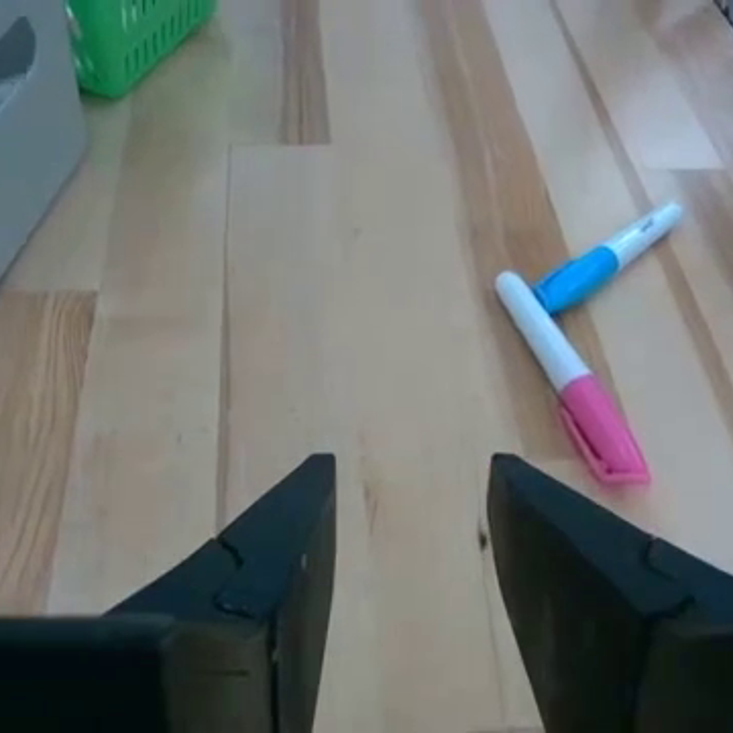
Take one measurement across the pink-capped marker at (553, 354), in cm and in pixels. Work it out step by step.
True span ≈ 8.3 cm
Opposite edges: (506, 273), (629, 484)
Span in the image = √((629 - 506)² + (484 - 273)²) = 244 px
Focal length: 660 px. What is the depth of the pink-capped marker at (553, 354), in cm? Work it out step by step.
Depth = focal length × true span / span in the image = 660 × 8.3 / 244 = 22.5 cm
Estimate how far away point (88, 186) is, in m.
0.26
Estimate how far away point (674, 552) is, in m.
0.07
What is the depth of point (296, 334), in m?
0.23
